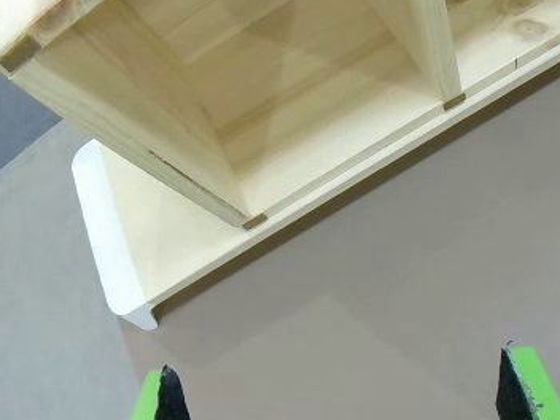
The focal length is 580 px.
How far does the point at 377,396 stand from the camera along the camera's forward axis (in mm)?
459

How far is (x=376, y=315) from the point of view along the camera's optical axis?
0.48 m

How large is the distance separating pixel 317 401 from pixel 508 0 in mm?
383

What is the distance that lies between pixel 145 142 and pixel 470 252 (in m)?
0.28

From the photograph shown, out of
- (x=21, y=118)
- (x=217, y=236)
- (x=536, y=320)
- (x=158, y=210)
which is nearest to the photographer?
(x=536, y=320)

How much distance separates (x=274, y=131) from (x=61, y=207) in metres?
0.53

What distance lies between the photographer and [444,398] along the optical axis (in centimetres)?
43.8

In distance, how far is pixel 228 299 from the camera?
539 millimetres

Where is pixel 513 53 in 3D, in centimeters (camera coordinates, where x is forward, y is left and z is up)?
(42.9, -18.6, 12.8)

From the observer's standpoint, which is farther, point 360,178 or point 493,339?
point 360,178

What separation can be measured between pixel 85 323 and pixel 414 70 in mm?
576

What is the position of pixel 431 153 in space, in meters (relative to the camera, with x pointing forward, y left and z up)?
(0.502, -0.135, 0.051)

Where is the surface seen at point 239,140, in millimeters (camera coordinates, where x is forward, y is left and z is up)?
(501, 36, 60)

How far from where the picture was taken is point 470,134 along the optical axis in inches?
19.43

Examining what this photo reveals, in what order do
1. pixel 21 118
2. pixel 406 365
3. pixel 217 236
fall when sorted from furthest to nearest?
1. pixel 21 118
2. pixel 217 236
3. pixel 406 365

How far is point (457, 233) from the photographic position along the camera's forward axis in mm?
473

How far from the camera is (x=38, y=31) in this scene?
249 millimetres

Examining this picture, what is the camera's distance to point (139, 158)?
0.35m

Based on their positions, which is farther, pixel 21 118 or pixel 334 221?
pixel 21 118

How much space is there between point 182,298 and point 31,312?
410 millimetres

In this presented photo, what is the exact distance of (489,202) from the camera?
1.540ft

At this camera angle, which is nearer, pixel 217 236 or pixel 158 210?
pixel 217 236

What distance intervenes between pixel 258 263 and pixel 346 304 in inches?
3.70
